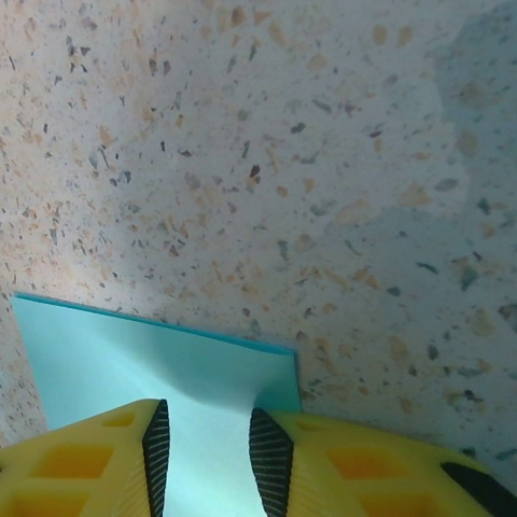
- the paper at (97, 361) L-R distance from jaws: left by 34 millimeters
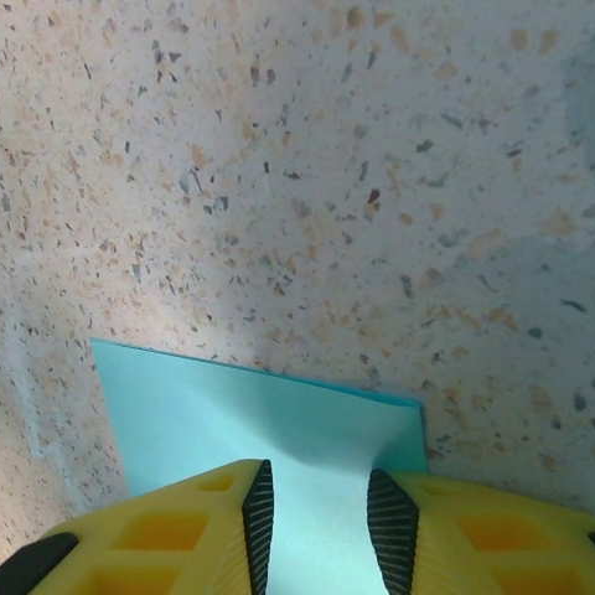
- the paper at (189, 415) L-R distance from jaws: left by 34 millimeters
